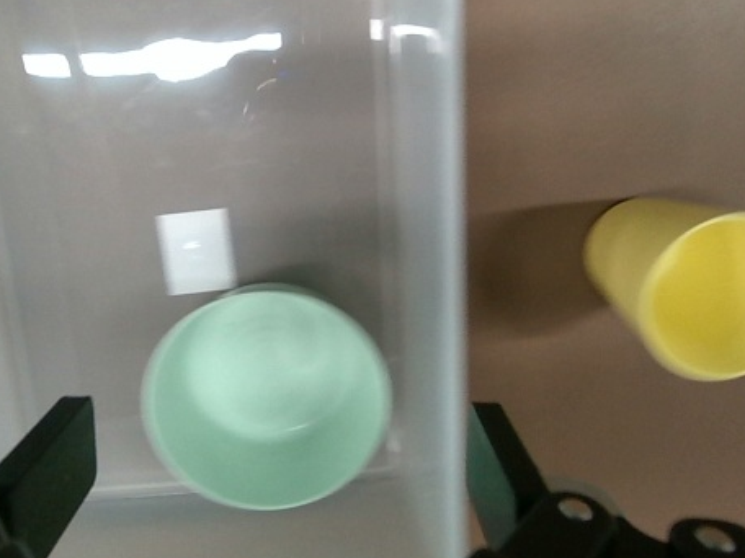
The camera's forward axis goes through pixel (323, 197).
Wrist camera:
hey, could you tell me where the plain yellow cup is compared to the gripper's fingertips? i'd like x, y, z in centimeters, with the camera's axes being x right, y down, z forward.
(21.5, -1.5, 16.8)

